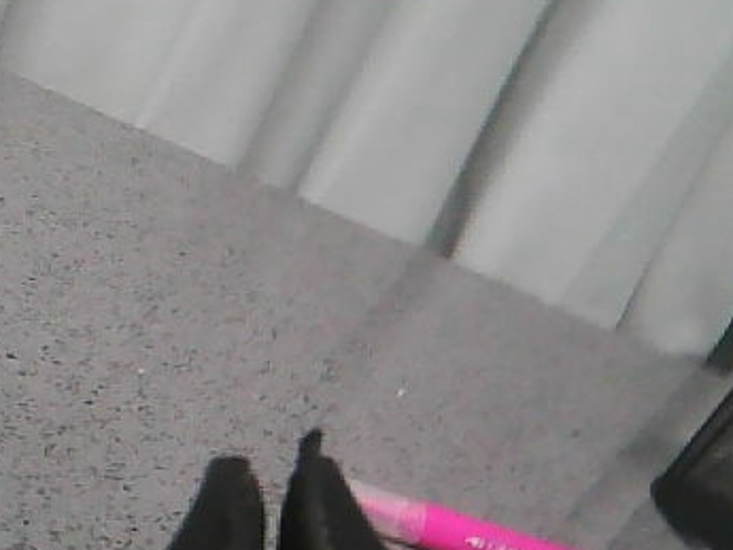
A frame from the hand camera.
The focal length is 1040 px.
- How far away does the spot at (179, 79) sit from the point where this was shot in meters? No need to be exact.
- About 0.59 m
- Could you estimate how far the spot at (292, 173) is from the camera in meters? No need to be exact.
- About 0.65 m
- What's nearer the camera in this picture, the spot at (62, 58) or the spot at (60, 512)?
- The spot at (60, 512)
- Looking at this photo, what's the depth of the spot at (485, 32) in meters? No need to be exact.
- About 0.62 m
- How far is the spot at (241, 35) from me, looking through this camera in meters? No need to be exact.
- About 0.58 m
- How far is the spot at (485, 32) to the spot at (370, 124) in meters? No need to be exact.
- About 0.09 m
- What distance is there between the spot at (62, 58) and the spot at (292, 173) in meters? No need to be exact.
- About 0.16 m
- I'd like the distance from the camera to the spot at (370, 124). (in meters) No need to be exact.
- About 0.63 m
